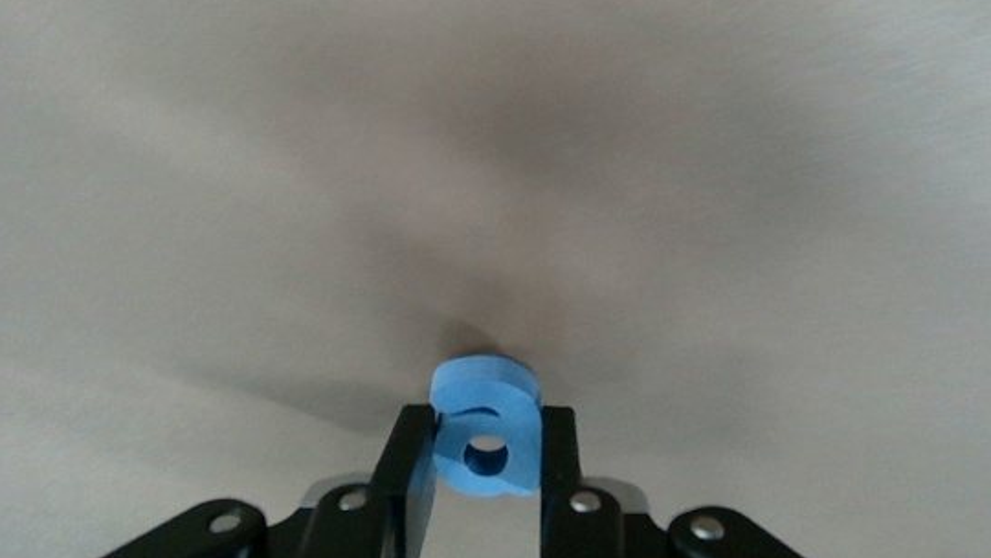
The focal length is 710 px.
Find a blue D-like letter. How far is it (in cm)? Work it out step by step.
Position in the image: (485, 428)
Edge pixels: (486, 355), (486, 496)
Size in the image = 496 - 355 = 141 px
Actual size ≈ 3.1 cm
Distance = focal length × actual size / size in the image = 710 × 3.1 / 141 = 15.6 cm
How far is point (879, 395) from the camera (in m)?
0.174
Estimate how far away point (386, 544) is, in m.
0.109
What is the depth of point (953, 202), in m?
0.154
